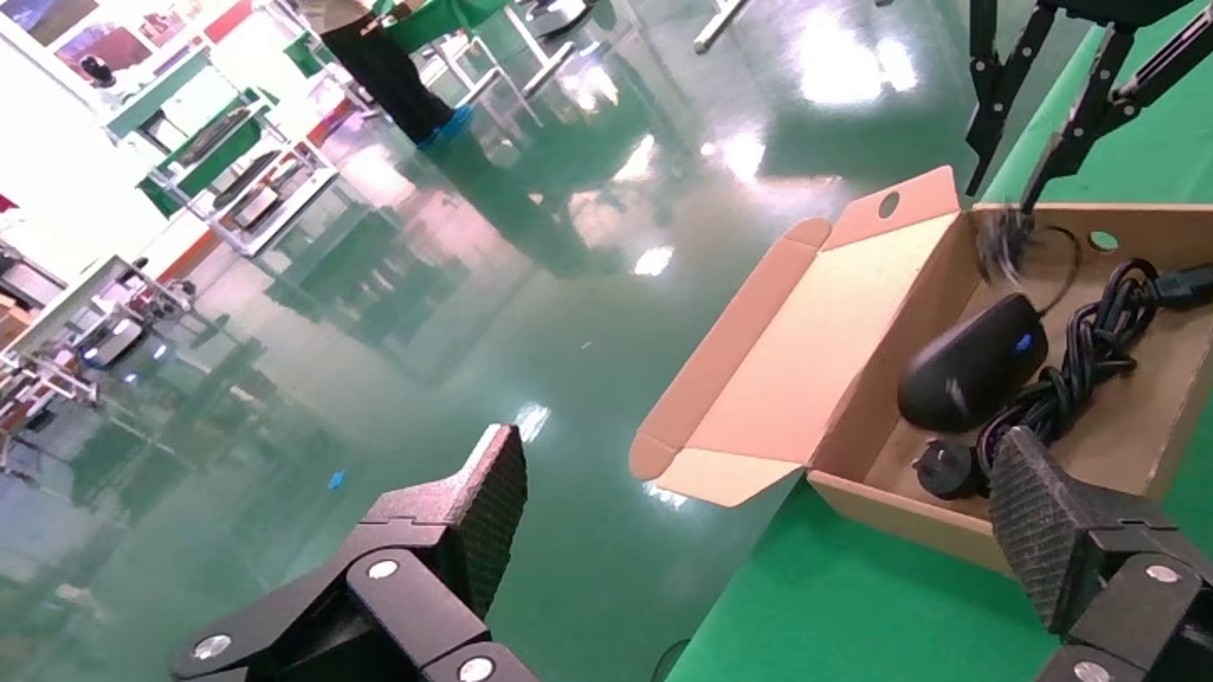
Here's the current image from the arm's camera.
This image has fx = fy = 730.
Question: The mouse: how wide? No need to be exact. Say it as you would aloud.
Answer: Six centimetres.

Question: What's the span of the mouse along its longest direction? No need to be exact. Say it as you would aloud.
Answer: Ten centimetres.

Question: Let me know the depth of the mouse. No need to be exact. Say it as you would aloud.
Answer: Forty-six centimetres.

